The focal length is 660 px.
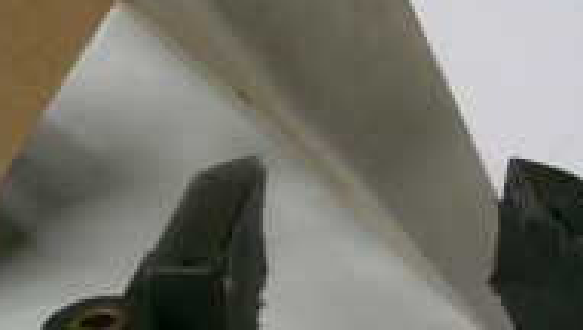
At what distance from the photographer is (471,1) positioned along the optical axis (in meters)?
0.30

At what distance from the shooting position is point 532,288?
91 mm

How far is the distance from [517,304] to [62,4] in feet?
0.39

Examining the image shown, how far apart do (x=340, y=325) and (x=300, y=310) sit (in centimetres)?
1.4

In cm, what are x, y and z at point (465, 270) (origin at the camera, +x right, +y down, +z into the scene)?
(3.4, 2.1, 12.8)

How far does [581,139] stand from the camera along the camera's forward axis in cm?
23.8

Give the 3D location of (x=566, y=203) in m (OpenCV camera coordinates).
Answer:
(0.037, 0.005, 0.088)

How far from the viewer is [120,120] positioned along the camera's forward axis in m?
0.28

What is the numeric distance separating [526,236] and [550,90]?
18.2 centimetres

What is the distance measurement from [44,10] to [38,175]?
127 mm

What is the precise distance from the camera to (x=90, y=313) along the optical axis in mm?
72

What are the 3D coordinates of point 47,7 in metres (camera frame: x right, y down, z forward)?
(-0.056, -0.036, 0.157)

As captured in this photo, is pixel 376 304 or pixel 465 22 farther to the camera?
pixel 465 22

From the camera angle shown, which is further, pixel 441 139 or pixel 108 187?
pixel 108 187

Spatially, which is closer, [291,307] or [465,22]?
[291,307]

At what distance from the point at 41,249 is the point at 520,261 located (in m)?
0.19

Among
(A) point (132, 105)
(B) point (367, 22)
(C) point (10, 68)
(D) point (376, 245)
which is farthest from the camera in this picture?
(A) point (132, 105)

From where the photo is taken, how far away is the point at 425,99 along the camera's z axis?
9.2cm

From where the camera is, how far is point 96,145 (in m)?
0.28

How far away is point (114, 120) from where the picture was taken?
0.28 metres

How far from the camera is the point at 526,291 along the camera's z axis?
0.09m

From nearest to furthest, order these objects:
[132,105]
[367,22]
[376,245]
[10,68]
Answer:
[367,22], [10,68], [376,245], [132,105]

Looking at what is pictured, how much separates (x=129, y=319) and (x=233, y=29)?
3.2 cm
